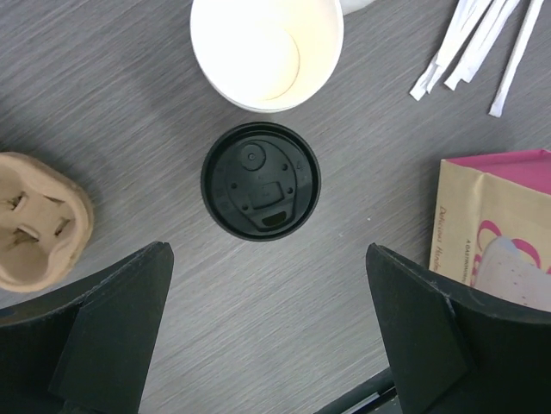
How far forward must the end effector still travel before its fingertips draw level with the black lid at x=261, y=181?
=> 8.5 centimeters.
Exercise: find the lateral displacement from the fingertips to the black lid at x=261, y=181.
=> Left by 0.6 centimeters.
